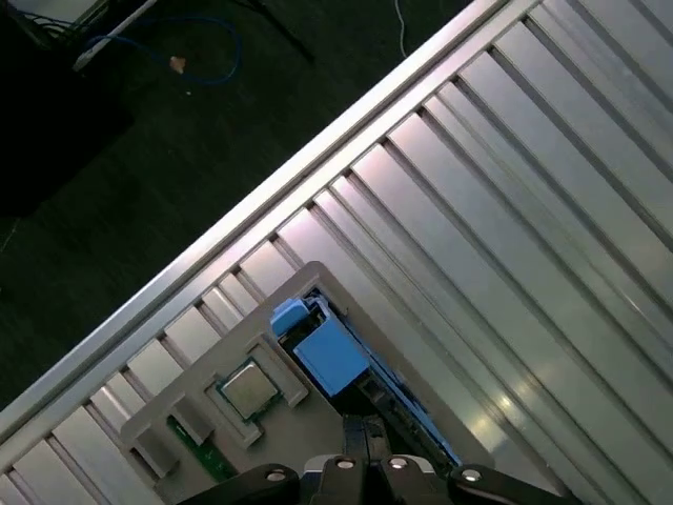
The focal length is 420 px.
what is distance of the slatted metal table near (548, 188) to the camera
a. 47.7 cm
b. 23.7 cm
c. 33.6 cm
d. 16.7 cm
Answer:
c. 33.6 cm
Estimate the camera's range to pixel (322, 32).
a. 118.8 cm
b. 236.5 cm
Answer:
a. 118.8 cm
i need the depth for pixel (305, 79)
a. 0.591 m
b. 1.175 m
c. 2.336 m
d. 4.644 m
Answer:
b. 1.175 m
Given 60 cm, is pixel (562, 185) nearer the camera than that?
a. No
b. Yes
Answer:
b. Yes
